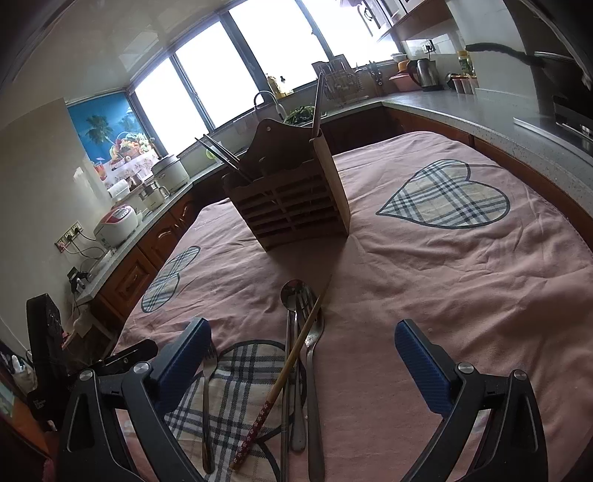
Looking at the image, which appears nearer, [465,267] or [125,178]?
[465,267]

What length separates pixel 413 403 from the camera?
12.3 centimetres

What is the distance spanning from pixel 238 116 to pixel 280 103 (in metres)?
0.49

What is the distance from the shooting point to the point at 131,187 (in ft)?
5.01

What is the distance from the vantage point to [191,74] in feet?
5.09

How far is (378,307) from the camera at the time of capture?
0.663 feet

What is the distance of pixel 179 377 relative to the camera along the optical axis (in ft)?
0.25

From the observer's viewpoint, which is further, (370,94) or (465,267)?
(370,94)

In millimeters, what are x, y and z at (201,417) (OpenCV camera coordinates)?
(-104, 169, 176)

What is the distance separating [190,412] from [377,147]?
0.68 meters

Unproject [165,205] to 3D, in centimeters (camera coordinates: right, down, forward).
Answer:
(-92.5, -33.5, 133.1)

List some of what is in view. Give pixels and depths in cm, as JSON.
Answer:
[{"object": "chopstick", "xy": [285, 375], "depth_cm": 18.2}, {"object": "spoon", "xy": [295, 293], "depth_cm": 24.7}]

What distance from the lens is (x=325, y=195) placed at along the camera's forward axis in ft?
0.93

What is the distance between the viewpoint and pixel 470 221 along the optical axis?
0.22 metres

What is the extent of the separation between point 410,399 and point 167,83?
9.242 ft

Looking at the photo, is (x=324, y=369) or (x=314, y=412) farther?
(x=324, y=369)

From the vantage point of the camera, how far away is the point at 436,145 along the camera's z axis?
1.343ft

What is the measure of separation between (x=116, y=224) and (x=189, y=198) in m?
0.59
